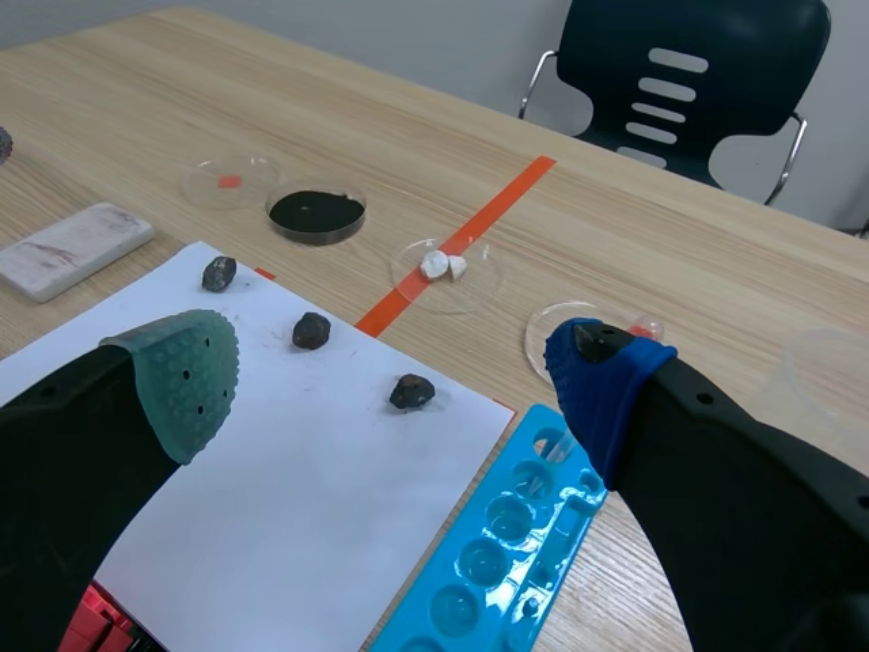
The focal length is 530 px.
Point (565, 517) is 2.6 cm above the table.
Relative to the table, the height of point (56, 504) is 21.6 cm.
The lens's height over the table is 29.5 cm.
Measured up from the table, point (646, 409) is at 21.8 cm.
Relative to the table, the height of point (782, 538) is 23.0 cm.
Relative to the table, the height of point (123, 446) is 21.0 cm.
